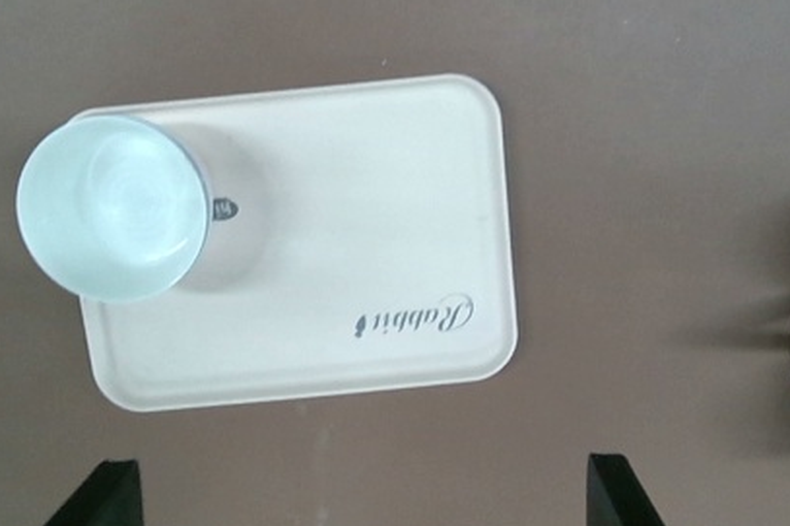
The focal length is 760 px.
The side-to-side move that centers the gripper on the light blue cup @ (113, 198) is 19.5 cm to the left.
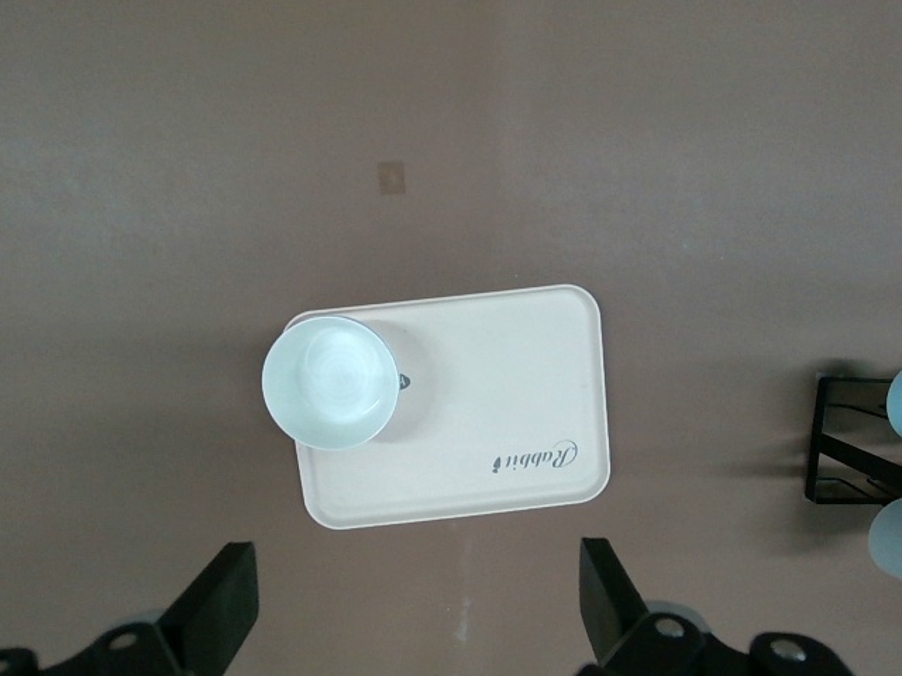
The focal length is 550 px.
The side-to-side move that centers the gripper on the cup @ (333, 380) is 10.5 cm to the left.
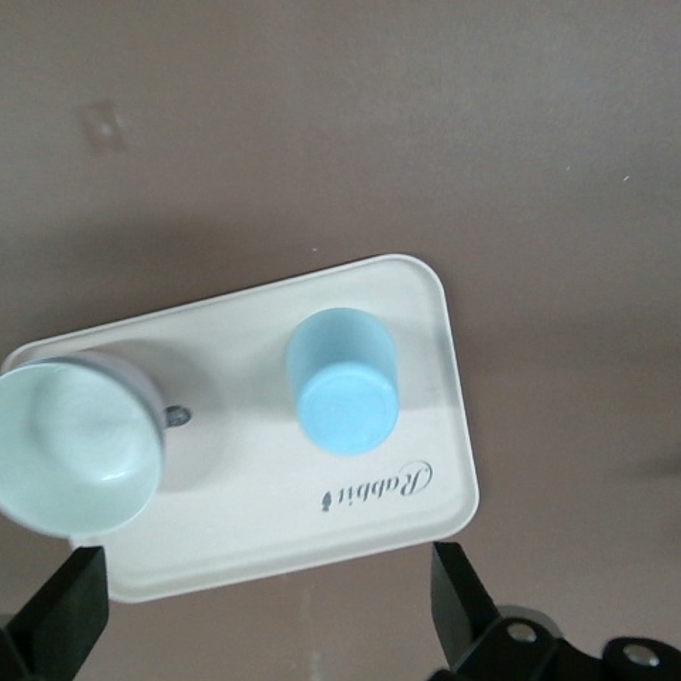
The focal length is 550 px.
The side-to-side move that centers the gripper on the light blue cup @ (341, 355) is 2.8 cm to the right.
